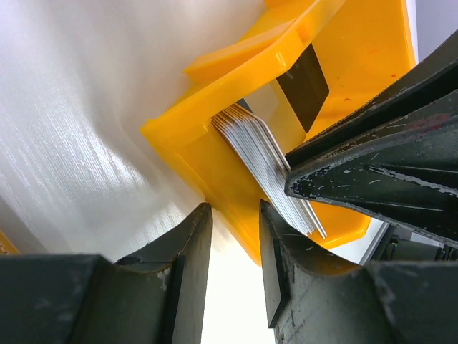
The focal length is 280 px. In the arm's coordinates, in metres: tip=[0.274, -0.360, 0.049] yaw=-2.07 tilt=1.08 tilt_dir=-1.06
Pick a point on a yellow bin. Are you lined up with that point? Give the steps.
Yellow bin: pixel (360, 37)
Spot straight below the gripper: (234, 208)
Offset right in the picture: about 0.116 m
Offset up in the picture: about 0.120 m
Picture right, in the arm's axes = (cos(yaw), sin(yaw)) = (cos(-2.07), sin(-2.07)) = (-0.479, -0.878)
Picture up, in the arm's axes = (-sin(yaw), cos(yaw)) = (0.878, -0.479)
Move = offset right * picture right + offset up * picture up = 0.116 * (-0.479, -0.878) + 0.120 * (0.878, -0.479) = (0.050, -0.159) m
New position = tip + move = (0.274, -0.360) + (0.050, -0.159) = (0.324, -0.519) m
Distance to move = sqrt(0.050^2 + (-0.159)^2) = 0.167 m
Lined up (within 0.02 m)? 0.167 >= 0.02, so no
